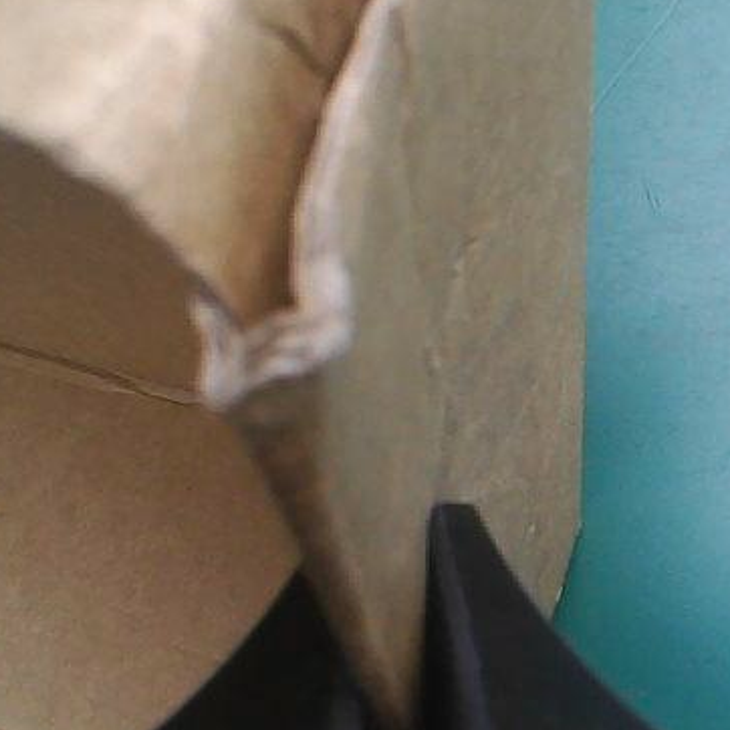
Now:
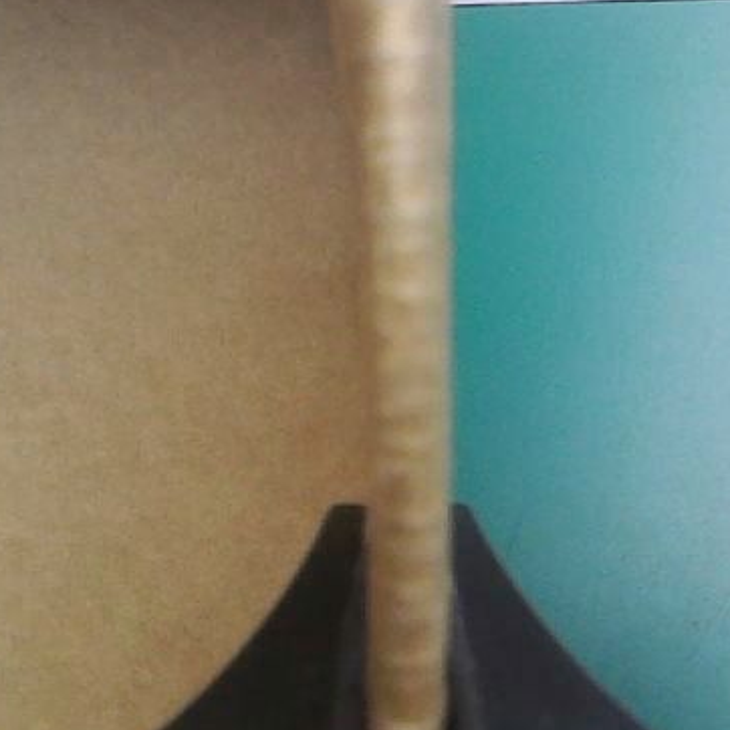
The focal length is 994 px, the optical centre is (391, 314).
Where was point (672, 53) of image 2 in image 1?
out of view
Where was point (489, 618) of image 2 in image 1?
on the gripper
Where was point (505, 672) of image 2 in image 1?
on the gripper
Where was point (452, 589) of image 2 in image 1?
on the gripper
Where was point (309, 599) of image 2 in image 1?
on the gripper
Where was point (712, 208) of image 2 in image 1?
out of view
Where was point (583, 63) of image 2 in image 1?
out of view
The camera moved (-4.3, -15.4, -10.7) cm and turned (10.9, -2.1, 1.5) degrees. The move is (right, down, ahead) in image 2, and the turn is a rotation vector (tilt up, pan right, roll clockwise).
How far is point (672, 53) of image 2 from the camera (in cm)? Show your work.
Same point in image 1: out of view, so can't triangulate
Estimated depth ~ 51.6 cm
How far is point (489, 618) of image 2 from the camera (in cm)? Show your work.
Same point in image 1: it moves with the camera, so can't triangulate
Estimated depth ~ 9.1 cm
